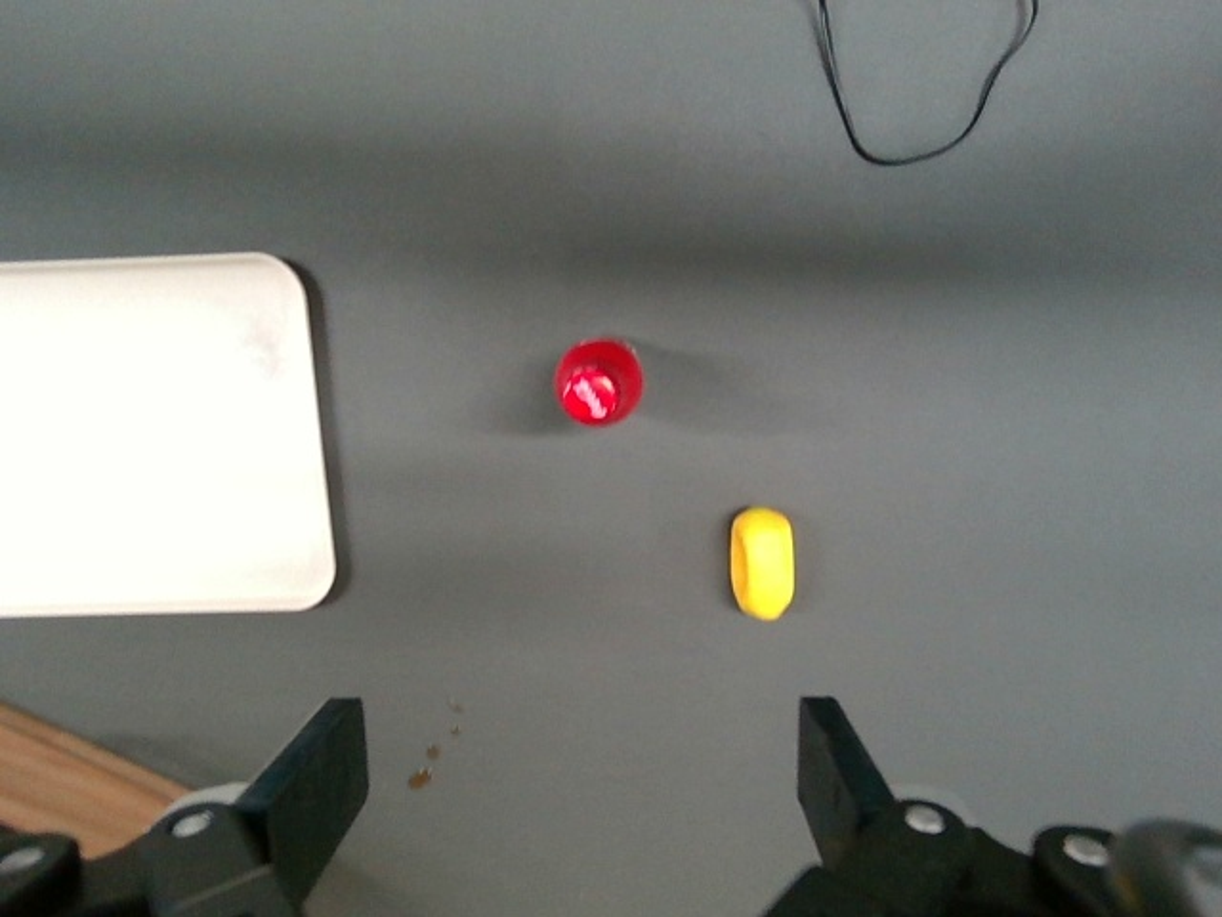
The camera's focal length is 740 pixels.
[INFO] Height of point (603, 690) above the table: 0.0 centimeters
